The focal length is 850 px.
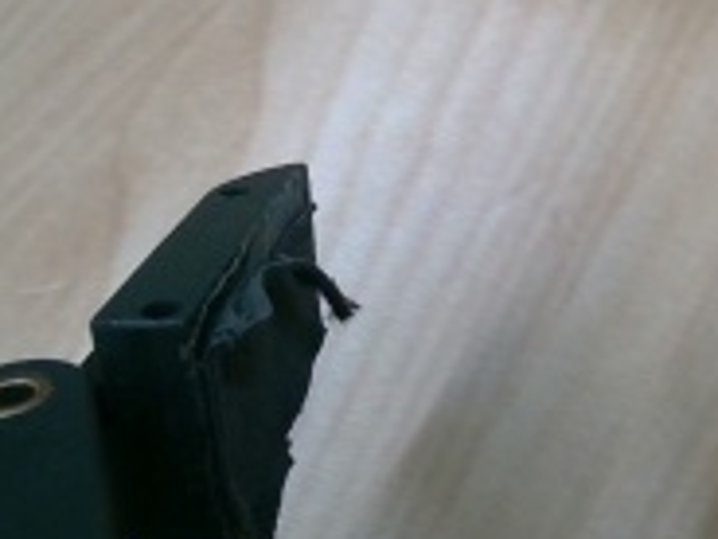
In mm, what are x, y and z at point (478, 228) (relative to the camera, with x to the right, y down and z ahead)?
(19, -7, 134)

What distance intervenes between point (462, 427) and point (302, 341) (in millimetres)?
38

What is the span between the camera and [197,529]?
78 mm

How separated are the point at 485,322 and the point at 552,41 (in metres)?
0.053

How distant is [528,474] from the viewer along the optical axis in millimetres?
116

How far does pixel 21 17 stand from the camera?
0.178 m

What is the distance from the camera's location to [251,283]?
0.267 ft

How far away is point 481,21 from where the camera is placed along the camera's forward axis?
0.150 m

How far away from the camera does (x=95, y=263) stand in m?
0.149

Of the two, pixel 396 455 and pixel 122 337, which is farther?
pixel 396 455

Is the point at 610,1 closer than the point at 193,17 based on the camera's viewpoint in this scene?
Yes

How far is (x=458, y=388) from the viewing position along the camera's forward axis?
0.407 feet

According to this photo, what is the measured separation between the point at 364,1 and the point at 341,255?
2.05 inches

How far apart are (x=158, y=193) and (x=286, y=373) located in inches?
2.84

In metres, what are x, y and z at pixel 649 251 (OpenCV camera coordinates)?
(0.044, -0.003, 0.125)

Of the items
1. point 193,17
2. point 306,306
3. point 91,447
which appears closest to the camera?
point 91,447

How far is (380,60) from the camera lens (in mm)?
152

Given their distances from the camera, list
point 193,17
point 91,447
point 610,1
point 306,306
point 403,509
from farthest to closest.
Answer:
point 193,17
point 610,1
point 403,509
point 306,306
point 91,447

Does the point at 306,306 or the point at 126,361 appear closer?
the point at 126,361

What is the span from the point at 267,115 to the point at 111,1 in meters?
0.046

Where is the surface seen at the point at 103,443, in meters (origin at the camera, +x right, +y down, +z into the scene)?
(-0.020, 0.014, 0.072)

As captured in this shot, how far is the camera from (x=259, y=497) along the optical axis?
8.2 cm

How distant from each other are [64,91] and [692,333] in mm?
121
